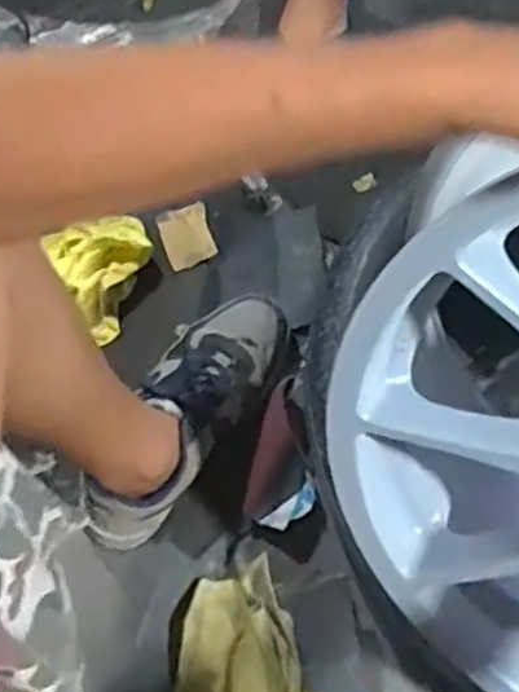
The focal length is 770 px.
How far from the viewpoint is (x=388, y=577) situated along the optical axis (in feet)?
1.837

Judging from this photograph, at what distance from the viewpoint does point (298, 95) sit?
0.263 metres

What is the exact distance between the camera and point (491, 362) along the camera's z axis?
832 mm

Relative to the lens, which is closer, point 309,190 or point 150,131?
point 150,131

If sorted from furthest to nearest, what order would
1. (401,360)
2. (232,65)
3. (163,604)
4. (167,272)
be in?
(167,272) → (163,604) → (401,360) → (232,65)

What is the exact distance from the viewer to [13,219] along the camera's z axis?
10.93 inches

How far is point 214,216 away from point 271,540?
1.130 ft

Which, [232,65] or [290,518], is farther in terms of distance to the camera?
[290,518]

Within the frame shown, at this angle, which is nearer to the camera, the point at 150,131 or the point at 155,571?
the point at 150,131

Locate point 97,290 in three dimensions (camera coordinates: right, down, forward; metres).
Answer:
(-0.174, -0.063, 0.823)

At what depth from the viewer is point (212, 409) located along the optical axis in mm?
725

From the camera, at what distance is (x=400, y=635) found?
0.751 meters

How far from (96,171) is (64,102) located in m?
0.028

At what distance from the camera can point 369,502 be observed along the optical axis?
539mm

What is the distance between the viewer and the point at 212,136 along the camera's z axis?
275 millimetres

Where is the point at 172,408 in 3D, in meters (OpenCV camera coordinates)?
(-0.077, 0.048, 0.691)

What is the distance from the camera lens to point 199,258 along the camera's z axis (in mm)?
873

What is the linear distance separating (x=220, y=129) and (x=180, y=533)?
561 mm

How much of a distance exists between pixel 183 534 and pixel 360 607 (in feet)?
0.556

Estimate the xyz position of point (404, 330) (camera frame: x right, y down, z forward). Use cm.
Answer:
(8.6, -1.3, 47.9)

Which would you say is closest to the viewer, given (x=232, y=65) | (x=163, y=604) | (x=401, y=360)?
(x=232, y=65)

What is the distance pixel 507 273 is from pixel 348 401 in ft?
0.413

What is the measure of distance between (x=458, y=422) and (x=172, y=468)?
28.4cm
